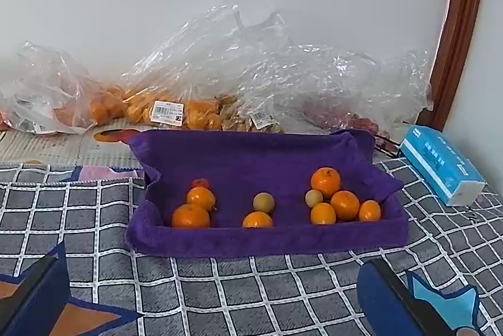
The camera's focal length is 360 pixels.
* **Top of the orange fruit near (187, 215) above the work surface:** 3.2 cm
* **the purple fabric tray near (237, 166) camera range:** 51.5 cm
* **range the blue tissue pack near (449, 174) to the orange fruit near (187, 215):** 41.5 cm
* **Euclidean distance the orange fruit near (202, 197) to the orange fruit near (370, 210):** 21.4 cm
